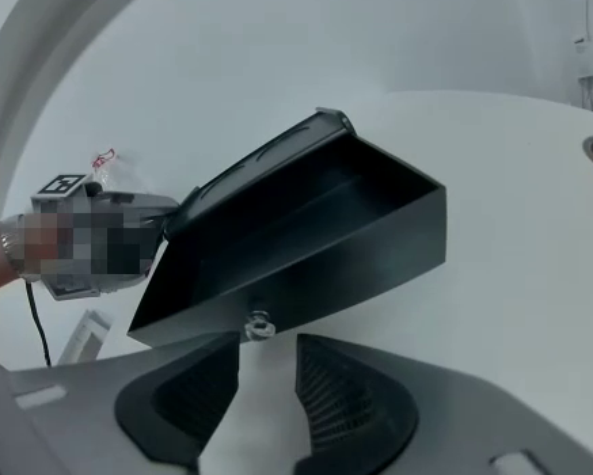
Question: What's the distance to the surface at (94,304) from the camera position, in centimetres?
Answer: Approximately 59.2cm.

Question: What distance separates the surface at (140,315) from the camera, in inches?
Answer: Looks like 5.2in.

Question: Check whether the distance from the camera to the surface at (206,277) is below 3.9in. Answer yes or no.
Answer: No.

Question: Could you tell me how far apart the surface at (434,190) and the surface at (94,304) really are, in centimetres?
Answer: Roughly 107.9cm.

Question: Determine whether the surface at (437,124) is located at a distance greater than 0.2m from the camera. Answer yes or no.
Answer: Yes.

